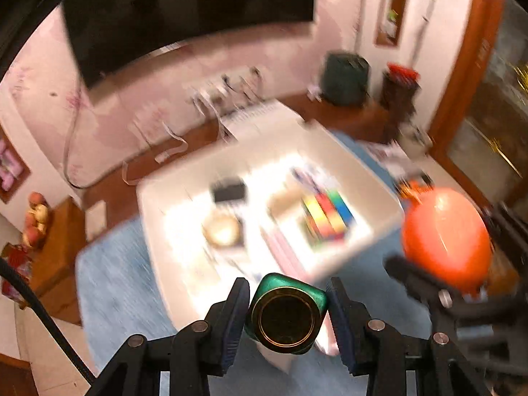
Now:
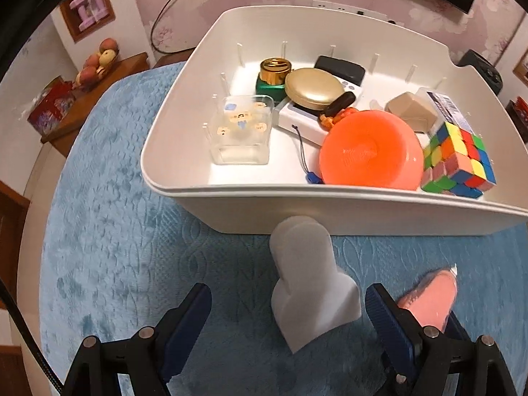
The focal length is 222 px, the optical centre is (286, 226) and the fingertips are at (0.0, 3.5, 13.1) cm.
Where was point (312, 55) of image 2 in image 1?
[205, 183]
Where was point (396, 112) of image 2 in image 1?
[273, 210]
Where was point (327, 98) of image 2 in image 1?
[232, 236]
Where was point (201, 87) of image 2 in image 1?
[170, 263]
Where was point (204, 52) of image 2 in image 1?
[151, 233]
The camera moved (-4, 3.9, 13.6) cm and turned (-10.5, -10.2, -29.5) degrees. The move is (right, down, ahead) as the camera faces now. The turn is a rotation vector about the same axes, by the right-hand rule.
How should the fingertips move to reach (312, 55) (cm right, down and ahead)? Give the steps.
Match in image 1: (205, 183)
Lens distortion: too large to triangulate
Depth by eye ~ 21.5 cm
Right of the camera ~ 3.3 cm
Down from the camera ~ -21.3 cm
Offset = (right, down, depth) - fingertips = (3.3, -21.3, 21.5) - (0.0, 3.5, 13.1) = (3.3, -24.8, 8.4) cm
Would the fingertips close on that exact spot? no
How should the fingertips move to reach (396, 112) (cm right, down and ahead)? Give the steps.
Match in image 1: (273, 210)
Lens distortion: too large to triangulate
Depth by eye ~ 17.7 cm
Right of the camera ~ 10.8 cm
Down from the camera ~ -11.2 cm
Offset = (right, down, depth) - fingertips = (10.8, -11.2, 17.7) - (0.0, 3.5, 13.1) = (10.8, -14.7, 4.6) cm
Would the fingertips close on that exact spot? no
